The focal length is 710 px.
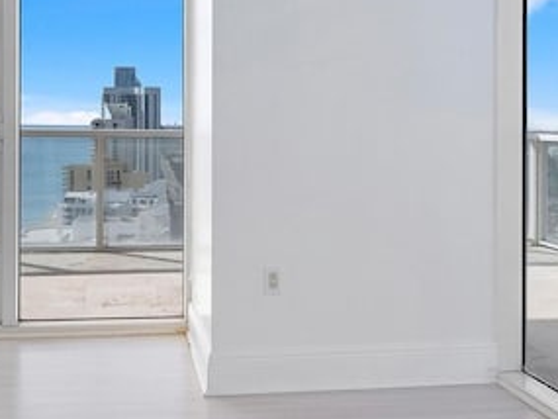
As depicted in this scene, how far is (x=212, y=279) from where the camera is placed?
2904 mm

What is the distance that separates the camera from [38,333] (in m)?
3.52

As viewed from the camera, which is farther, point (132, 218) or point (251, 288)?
point (132, 218)

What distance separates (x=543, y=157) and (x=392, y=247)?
70cm

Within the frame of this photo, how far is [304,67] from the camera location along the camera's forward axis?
2.91 meters

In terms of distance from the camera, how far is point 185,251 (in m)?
3.78

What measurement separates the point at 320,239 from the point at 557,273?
92 cm

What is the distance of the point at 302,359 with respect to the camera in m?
3.01

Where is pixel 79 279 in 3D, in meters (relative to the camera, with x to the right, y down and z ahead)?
(-1.06, 0.37, 3.71)

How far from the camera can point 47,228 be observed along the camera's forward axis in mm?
3600

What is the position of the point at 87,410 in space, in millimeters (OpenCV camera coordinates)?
(-720, 743, 2656)

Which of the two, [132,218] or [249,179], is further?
[132,218]

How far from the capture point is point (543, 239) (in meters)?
3.09

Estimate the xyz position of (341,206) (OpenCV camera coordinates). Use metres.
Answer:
(0.25, -0.02, 3.01)

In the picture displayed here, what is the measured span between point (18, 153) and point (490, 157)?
223 cm

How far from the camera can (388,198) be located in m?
3.06

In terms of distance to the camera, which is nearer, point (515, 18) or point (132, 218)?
point (515, 18)

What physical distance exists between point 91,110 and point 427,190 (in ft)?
5.59

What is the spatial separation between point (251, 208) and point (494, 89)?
116cm

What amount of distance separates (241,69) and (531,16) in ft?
4.03

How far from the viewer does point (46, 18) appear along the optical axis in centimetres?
345
